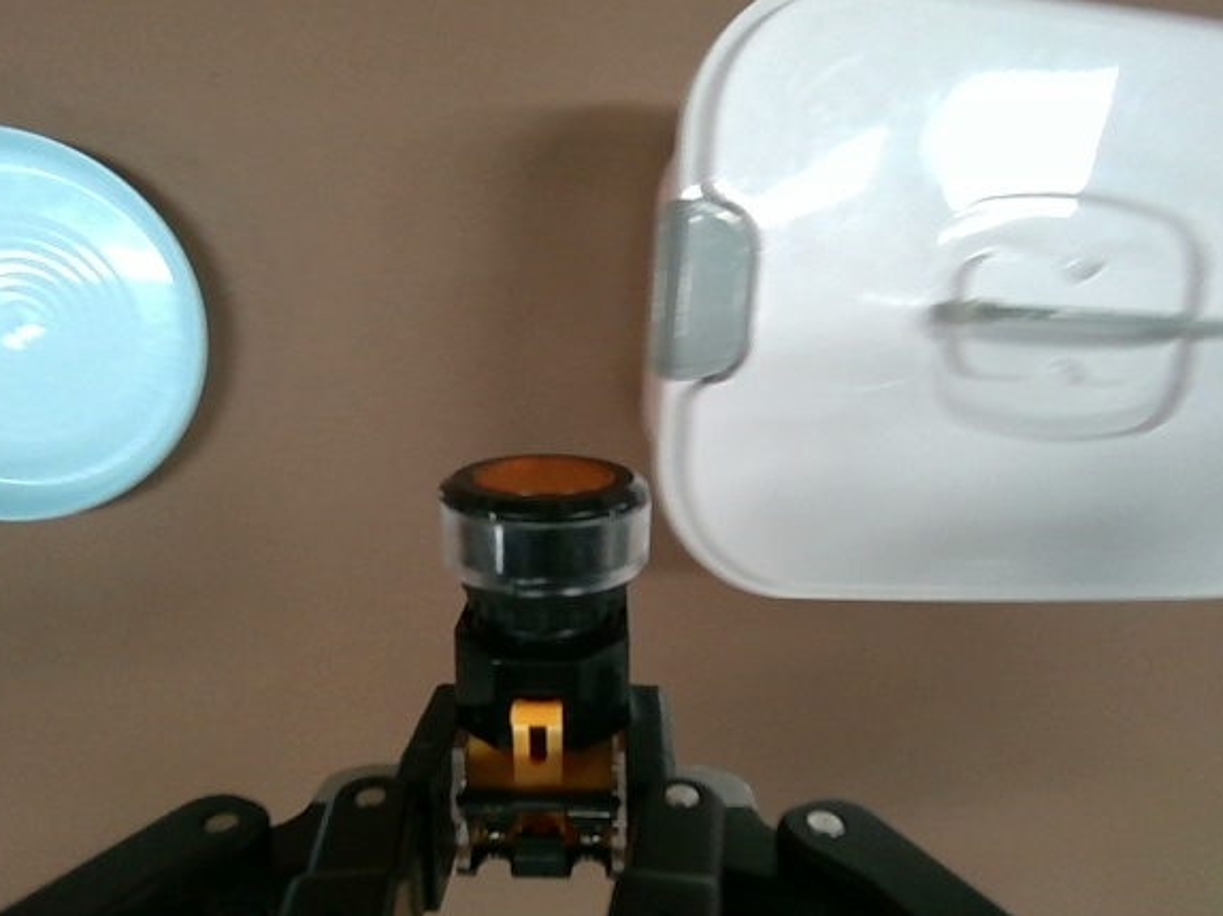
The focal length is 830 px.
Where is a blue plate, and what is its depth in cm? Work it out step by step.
Pixel: (58, 322)
Edges: (57, 143), (57, 514)
Span in the image = 514 − 143 = 371 px
True span ≈ 17.7 cm
Distance = focal length × true span / span in the image = 830 × 17.7 / 371 = 39.6 cm
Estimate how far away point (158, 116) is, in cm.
39.9
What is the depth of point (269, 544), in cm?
44.3
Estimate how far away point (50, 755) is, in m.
0.44
